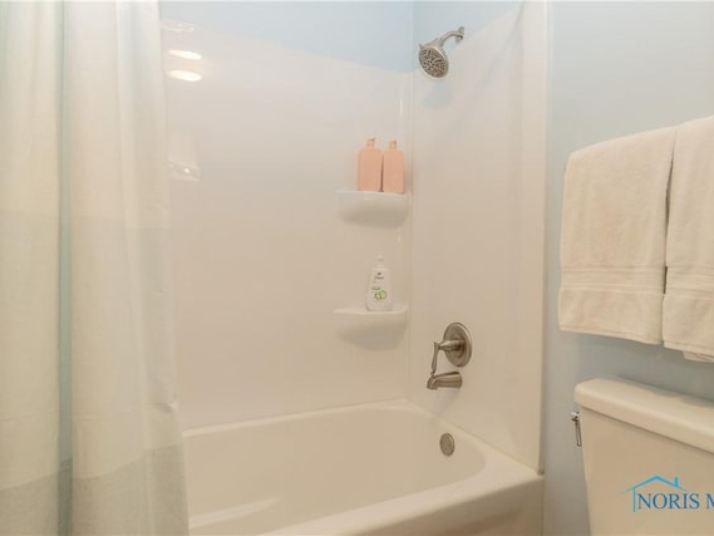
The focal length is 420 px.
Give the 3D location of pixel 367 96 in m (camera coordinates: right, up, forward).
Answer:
(0.04, 0.68, 1.65)

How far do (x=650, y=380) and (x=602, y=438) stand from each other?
17 cm

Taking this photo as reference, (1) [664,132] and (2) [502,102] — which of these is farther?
(2) [502,102]

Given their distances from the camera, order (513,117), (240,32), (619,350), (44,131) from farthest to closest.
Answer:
(240,32) → (513,117) → (619,350) → (44,131)

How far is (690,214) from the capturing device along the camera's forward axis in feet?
2.27

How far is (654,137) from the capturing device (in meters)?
0.75

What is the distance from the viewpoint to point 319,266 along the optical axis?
5.18 ft

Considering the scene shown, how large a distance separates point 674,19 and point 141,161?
41.9 inches

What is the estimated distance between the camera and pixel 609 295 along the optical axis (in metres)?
0.81

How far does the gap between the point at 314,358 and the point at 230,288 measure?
410 mm

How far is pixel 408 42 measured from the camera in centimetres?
172

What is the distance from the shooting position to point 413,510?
929 millimetres

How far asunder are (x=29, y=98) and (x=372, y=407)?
1390 millimetres

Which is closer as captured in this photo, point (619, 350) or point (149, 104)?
point (149, 104)

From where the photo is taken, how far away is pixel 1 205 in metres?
0.65

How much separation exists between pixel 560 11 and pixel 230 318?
1327 millimetres

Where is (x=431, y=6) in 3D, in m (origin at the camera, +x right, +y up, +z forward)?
(0.28, 1.00, 1.60)

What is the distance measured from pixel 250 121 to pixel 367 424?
1.20 metres

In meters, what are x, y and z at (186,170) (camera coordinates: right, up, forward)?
(-0.56, 0.32, 1.39)

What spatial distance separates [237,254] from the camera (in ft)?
4.80

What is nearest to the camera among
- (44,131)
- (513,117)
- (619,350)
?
(44,131)

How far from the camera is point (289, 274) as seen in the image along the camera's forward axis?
154cm
